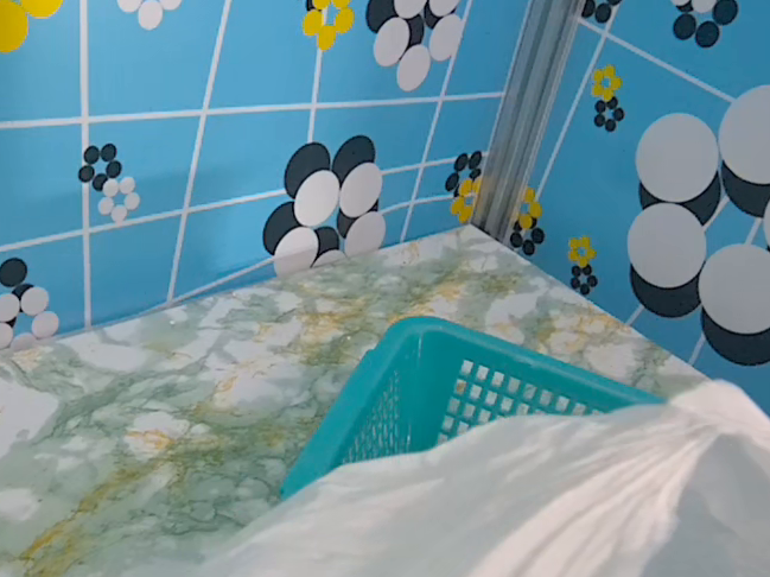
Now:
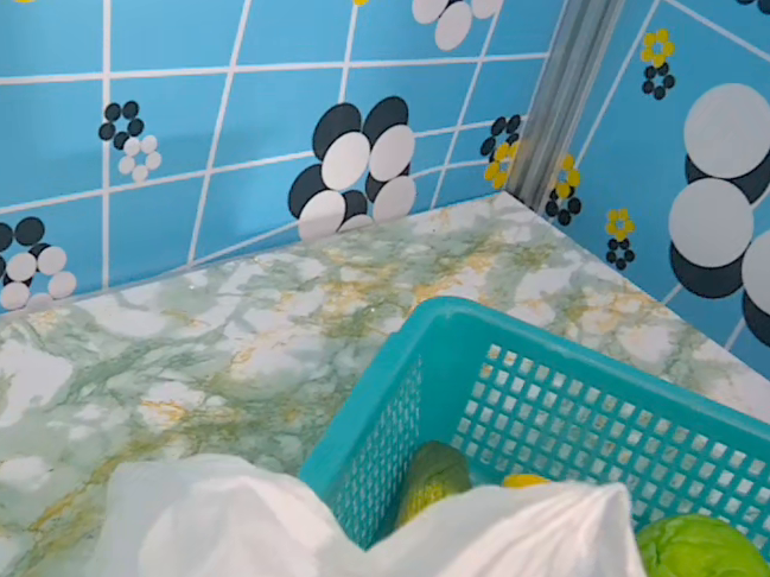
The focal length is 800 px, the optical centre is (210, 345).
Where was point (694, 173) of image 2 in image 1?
[648, 199]
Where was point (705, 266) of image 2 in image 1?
[663, 287]
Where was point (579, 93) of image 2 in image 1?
[535, 128]
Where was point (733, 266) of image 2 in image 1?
[690, 285]
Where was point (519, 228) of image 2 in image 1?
[485, 258]
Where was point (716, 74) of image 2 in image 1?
[661, 105]
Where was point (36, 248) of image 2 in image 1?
[19, 289]
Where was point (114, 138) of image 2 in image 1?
[93, 179]
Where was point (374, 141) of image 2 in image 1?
[343, 179]
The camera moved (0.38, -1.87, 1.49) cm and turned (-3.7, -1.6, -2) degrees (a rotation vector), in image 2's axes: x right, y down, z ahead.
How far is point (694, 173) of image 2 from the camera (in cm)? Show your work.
Same point in image 1: (648, 199)
Lens distortion: small, but non-square pixels can throw off triangulation
Estimated depth ≈ 74.0 cm
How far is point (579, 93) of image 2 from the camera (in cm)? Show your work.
Same point in image 1: (535, 128)
Lens distortion: small, but non-square pixels can throw off triangulation
Estimated depth ≈ 81.5 cm
